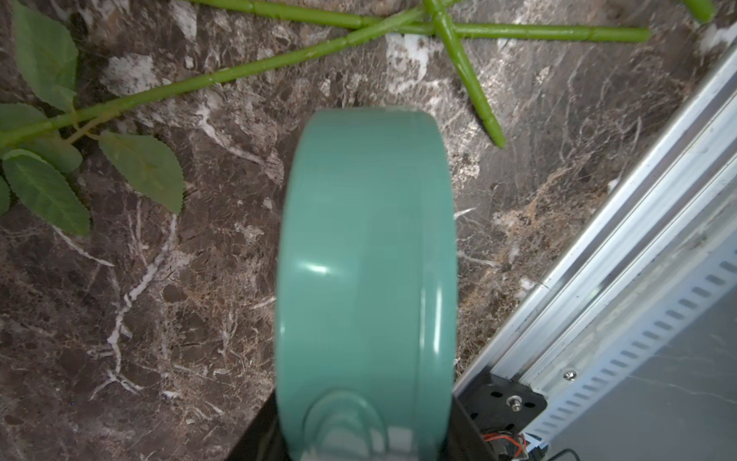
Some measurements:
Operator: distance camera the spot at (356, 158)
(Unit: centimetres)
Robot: 6.8 cm
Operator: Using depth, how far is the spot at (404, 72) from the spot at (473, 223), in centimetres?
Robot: 9.6 cm
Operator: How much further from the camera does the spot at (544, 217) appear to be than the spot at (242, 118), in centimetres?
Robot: 3.1 cm
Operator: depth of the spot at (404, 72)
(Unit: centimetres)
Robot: 14.5 cm
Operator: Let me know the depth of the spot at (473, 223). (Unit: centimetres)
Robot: 18.4 cm
